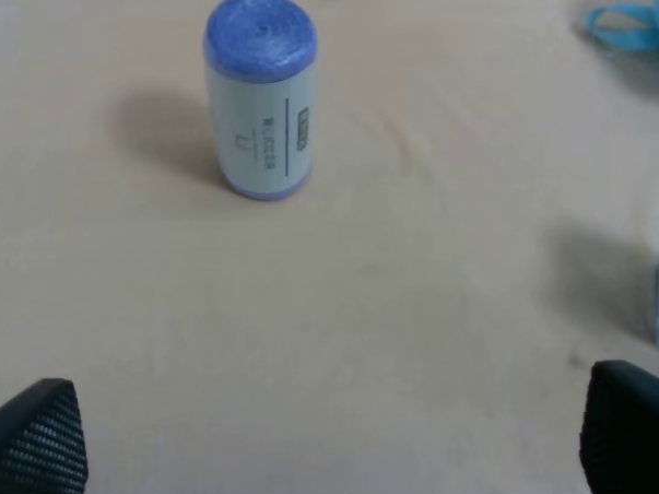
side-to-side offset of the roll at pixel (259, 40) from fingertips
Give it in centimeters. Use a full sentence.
With respect to the gripper tips, the lateral displacement of the roll at pixel (259, 40) is 2.8 cm left.
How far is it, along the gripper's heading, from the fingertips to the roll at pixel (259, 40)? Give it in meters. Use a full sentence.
Along the gripper's pointing direction, the roll at pixel (259, 40) lies ahead of the fingertips by 0.271 m.
